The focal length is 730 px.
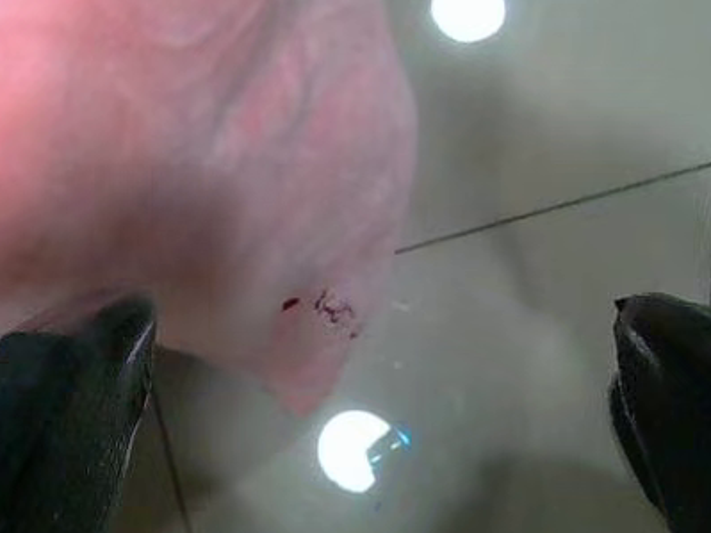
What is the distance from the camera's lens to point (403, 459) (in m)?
0.547

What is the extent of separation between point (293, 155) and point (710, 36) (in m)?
0.480

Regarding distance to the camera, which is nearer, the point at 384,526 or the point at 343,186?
the point at 343,186

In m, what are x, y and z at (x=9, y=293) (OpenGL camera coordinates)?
(-0.087, -0.007, -0.181)

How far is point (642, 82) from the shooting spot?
0.595 meters

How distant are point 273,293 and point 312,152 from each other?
0.210 feet

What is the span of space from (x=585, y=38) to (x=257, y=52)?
1.441 feet

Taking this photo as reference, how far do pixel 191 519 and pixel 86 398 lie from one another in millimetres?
499

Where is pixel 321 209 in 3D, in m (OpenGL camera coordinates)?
(-0.015, 0.024, -0.314)

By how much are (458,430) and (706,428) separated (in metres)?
0.485

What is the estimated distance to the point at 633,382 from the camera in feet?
0.327

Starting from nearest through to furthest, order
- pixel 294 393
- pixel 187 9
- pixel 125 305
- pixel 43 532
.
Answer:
1. pixel 43 532
2. pixel 125 305
3. pixel 187 9
4. pixel 294 393

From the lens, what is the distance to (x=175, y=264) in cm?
23.5

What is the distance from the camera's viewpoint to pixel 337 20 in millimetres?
271

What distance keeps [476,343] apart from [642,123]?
22.3 cm

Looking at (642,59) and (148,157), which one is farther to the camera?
(642,59)

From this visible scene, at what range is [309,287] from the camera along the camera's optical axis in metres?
0.343

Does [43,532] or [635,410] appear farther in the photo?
[635,410]

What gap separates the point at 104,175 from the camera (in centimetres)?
18.9

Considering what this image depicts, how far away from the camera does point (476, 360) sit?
0.560m

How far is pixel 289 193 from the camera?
281 millimetres

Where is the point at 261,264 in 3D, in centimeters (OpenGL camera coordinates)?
(-3.7, 0.0, -28.7)

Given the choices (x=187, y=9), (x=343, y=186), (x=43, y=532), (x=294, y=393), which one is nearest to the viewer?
(x=43, y=532)
